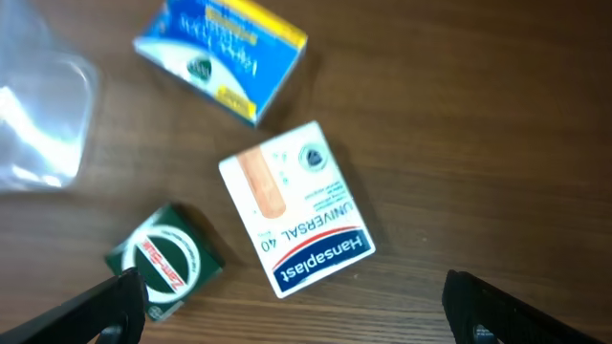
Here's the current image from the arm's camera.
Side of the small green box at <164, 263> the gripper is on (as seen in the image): right
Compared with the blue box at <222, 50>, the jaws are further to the right in the image.
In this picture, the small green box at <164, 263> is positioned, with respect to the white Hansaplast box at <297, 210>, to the left.
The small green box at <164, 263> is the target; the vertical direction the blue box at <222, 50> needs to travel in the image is down.
